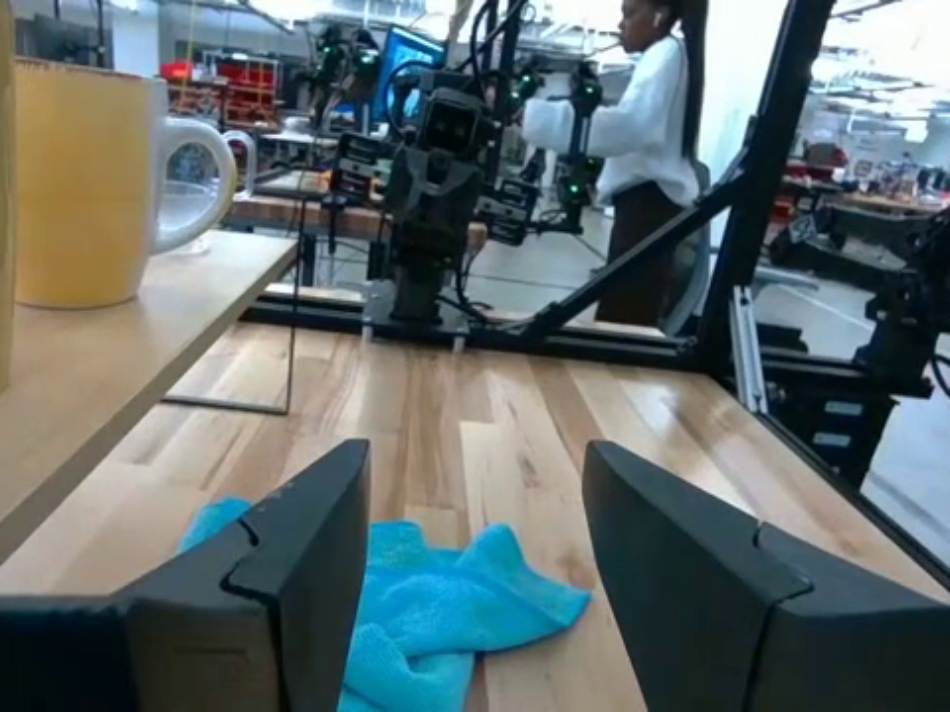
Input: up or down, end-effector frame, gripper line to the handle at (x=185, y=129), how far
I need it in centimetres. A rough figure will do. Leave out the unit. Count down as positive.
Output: -6
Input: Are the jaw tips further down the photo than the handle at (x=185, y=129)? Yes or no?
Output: Yes
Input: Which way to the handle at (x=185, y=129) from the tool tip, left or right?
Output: left
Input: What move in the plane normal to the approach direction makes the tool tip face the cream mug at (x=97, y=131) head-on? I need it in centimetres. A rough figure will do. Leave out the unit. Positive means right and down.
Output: [-15, -5]
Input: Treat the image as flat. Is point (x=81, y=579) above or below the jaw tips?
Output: Below
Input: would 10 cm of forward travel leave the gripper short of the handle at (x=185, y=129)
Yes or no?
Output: Yes
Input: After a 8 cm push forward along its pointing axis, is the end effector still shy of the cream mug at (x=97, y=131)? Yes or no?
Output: Yes
